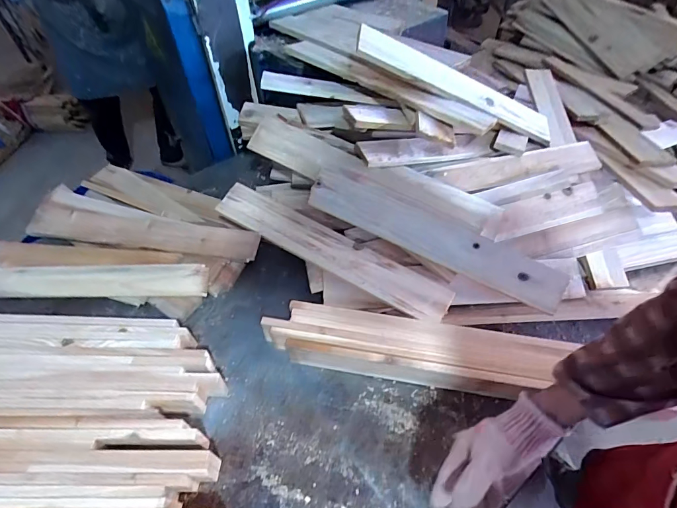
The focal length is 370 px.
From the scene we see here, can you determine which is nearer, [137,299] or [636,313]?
[636,313]

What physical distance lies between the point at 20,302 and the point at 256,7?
854mm

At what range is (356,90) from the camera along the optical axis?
834 millimetres

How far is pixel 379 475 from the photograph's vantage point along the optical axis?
55.1 cm

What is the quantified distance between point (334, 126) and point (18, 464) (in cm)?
77.6

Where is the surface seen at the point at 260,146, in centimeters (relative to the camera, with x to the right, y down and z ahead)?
(-16.1, -22.1, 76.2)

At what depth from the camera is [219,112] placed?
104.3 cm

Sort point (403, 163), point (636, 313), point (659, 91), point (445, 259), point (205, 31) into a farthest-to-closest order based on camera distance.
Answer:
point (659, 91), point (205, 31), point (403, 163), point (445, 259), point (636, 313)

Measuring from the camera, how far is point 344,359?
612 millimetres

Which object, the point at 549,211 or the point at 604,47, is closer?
the point at 549,211

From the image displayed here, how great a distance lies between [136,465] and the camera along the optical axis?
0.515 metres

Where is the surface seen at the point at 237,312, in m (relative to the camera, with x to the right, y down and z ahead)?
(-0.201, 0.117, 0.741)

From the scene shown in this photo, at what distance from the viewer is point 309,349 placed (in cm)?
62.1

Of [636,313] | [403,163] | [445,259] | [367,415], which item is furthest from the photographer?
[403,163]

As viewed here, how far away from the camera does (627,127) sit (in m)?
0.890

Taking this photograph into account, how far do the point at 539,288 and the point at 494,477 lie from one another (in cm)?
36.4

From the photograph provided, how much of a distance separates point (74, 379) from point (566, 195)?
3.089 ft

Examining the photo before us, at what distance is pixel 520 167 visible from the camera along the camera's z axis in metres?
0.768

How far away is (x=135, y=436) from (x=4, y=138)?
2425mm

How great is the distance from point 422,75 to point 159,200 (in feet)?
2.229

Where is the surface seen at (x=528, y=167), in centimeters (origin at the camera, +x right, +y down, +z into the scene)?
(39.2, -17.9, 76.6)

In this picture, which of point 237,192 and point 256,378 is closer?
point 256,378

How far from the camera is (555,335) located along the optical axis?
2.283 feet
